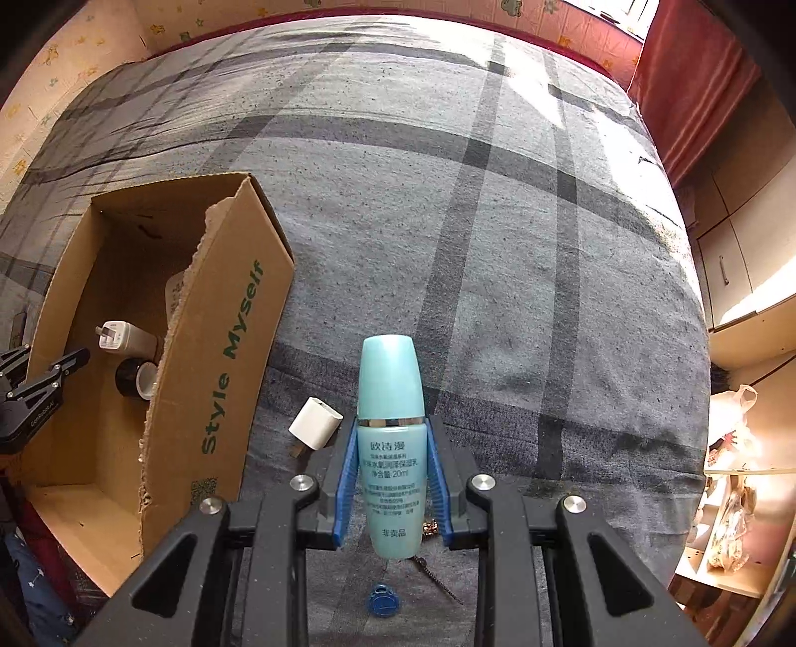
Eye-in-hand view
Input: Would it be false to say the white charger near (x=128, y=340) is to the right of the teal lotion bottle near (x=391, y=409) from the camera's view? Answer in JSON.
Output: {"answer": "yes"}
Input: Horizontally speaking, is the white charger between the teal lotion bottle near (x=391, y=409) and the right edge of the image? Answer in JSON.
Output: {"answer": "no"}
